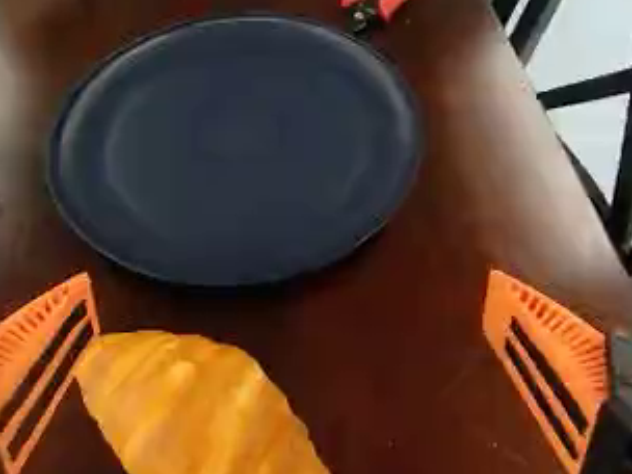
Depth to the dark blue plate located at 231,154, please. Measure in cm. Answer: ~35.6 centimeters
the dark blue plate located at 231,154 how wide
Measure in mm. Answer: ~256 millimeters
